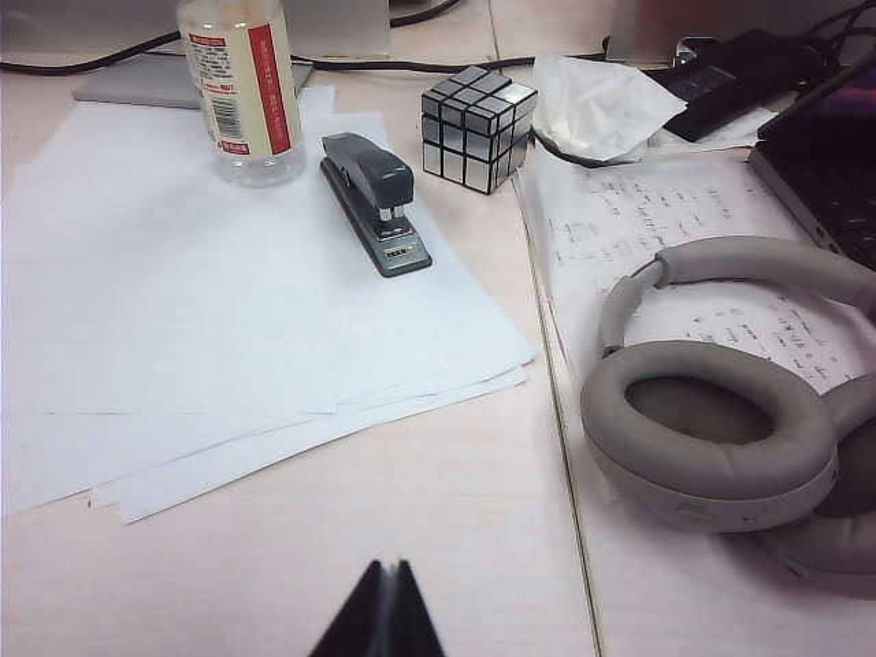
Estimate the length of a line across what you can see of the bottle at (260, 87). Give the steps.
Physical size ≈ 6.0 cm
Opposite edges: (200, 97), (294, 82)
Size in the image = √((294 - 200)² + (97 - 82)²) = 95 px
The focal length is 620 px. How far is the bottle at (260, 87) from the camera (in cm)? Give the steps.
Depth = focal length · physical size / size in the image = 620 · 6.0 / 95 = 39.2 cm
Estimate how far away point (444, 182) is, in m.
0.451
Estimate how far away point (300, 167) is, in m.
0.449
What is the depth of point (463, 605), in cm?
24.6
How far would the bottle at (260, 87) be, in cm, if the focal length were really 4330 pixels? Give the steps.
Depth = focal length · physical size / size in the image = 4330 · 6.0 / 95 = 273.5 cm
